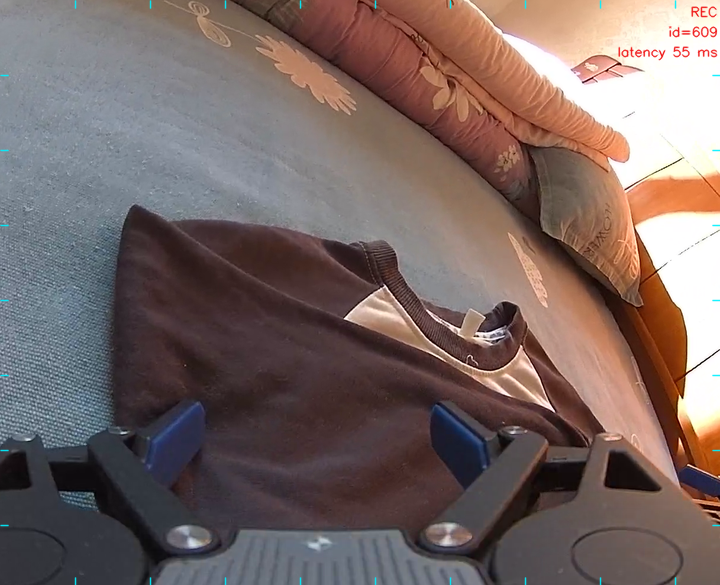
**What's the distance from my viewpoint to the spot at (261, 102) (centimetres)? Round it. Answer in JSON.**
{"answer_cm": 34}

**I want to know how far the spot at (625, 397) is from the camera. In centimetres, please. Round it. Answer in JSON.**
{"answer_cm": 64}

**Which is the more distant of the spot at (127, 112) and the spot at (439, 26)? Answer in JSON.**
{"answer": "spot at (439, 26)"}

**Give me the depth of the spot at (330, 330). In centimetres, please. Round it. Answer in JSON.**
{"answer_cm": 23}

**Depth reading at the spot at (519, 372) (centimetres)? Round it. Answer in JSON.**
{"answer_cm": 35}

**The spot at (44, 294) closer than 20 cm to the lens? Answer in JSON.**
{"answer": true}

